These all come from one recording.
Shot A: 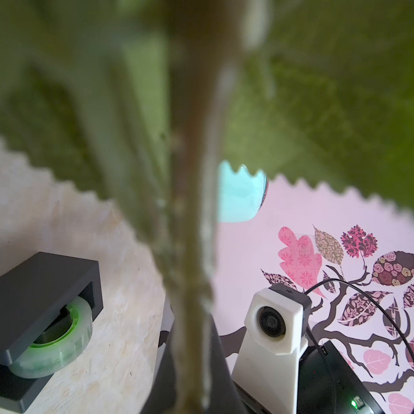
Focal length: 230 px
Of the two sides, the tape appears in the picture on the left.
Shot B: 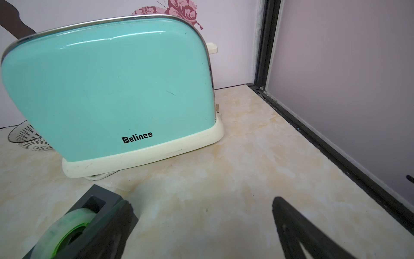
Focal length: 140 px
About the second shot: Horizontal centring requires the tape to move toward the right.
